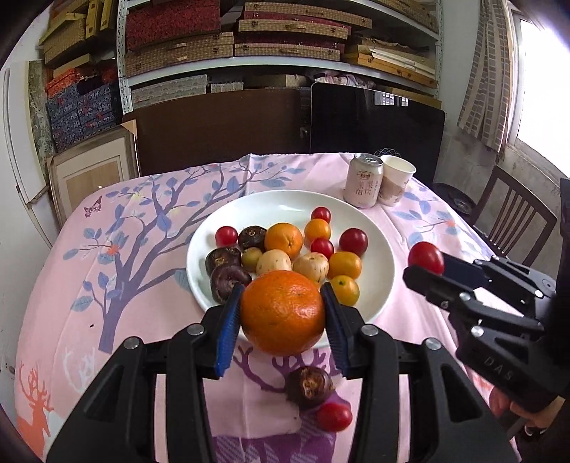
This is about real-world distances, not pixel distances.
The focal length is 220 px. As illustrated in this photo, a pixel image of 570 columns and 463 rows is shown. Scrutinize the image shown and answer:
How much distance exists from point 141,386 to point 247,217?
28.9 cm

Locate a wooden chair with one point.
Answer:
(517, 220)

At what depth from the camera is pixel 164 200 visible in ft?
1.258

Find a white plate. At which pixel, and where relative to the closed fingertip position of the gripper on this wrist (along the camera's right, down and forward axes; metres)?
(285,204), offset (0.006, -0.083, 0.220)

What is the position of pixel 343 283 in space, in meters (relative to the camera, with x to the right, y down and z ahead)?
(0.061, 0.048, 0.206)

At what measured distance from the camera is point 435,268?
12.1cm

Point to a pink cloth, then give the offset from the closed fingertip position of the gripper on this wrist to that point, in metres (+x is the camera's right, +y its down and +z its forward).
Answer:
(117,285), offset (-0.225, 0.035, 0.103)

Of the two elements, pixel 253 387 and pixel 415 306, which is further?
pixel 415 306

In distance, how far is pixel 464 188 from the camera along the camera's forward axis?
3.635 feet

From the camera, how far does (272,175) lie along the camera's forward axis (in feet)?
1.488

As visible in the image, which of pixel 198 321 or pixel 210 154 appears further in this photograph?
pixel 210 154

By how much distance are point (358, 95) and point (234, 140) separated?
649 millimetres

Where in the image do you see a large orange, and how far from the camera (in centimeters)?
(282, 312), 9.0 centimeters

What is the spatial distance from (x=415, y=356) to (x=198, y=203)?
392 mm

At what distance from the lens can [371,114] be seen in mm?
934

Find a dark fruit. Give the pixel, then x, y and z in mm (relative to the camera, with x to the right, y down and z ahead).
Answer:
(309,386), at (23, 127, 150)

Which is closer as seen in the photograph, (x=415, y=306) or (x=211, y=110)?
(x=415, y=306)

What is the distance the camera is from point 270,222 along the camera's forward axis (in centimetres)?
33.2

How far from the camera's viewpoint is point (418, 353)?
0.064 m

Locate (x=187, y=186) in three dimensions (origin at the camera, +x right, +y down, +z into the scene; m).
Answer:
(-0.192, -0.099, 0.412)

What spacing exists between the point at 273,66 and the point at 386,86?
654mm

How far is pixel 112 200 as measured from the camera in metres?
0.380

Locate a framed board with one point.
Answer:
(92, 171)
